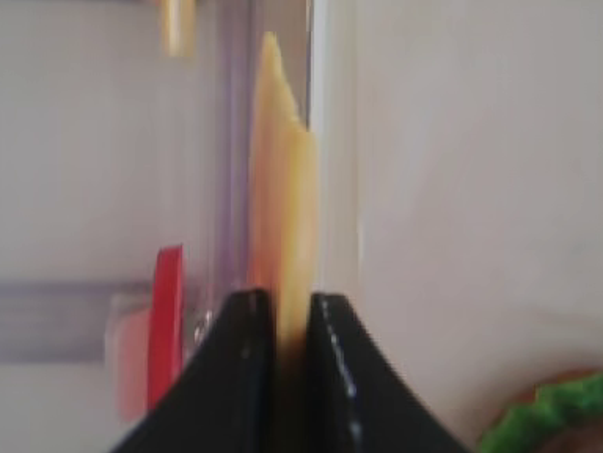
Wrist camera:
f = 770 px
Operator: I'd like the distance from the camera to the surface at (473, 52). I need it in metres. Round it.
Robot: About 0.32 m from the camera.
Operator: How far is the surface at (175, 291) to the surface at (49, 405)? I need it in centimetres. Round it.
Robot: Just about 11 cm.
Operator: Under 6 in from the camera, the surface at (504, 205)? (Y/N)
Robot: N
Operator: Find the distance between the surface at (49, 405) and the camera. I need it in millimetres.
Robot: About 329 mm.
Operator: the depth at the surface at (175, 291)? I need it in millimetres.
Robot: It's roughly 252 mm from the lens.
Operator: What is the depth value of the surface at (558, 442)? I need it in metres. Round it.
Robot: It's 0.32 m away.
